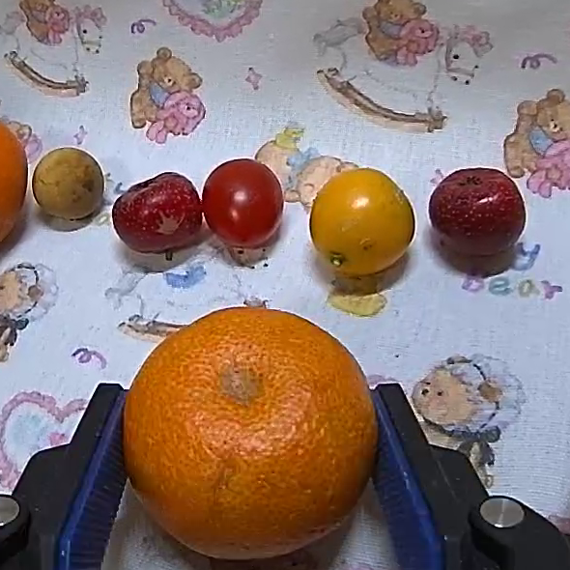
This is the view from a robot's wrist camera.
Q: After img = np.fliplr(img), which side of the small brownish-yellow round fruit @ <69, 183> is the dark red fruit @ <156, 212> on, right or left?
A: left
Q: Taking x as the pixel column, increasing rightward, which object would argmax over x return: the small brownish-yellow round fruit @ <69, 183> or the dark red fruit @ <156, 212>?
A: the dark red fruit
Q: If the yellow-orange tomato @ <361, 221> slid into the red cherry tomato @ <242, 199>, which way would the red cherry tomato @ <242, 199> get knocked from the camera's view, right or left?
A: left
